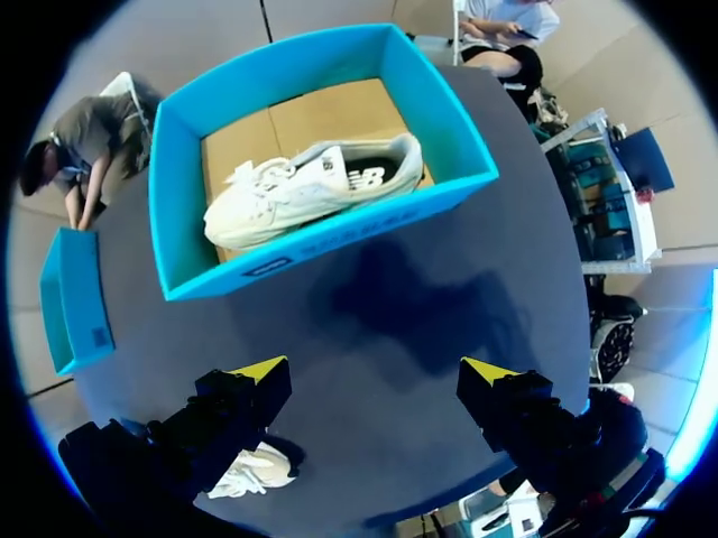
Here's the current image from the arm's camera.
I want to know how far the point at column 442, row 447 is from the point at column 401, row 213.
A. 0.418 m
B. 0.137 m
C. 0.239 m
A. 0.418 m
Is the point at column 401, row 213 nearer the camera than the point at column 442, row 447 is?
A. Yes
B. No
A. Yes
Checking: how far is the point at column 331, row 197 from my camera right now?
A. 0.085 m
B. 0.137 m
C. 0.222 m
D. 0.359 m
C. 0.222 m
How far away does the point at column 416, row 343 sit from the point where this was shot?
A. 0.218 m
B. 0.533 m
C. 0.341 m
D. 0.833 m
C. 0.341 m
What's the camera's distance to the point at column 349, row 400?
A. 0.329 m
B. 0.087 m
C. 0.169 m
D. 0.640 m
A. 0.329 m
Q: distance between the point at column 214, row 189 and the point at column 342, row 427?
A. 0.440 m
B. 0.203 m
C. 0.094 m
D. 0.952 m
A. 0.440 m
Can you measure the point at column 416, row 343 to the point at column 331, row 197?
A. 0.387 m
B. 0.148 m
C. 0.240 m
C. 0.240 m
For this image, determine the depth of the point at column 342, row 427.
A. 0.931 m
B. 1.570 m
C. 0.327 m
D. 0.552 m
C. 0.327 m
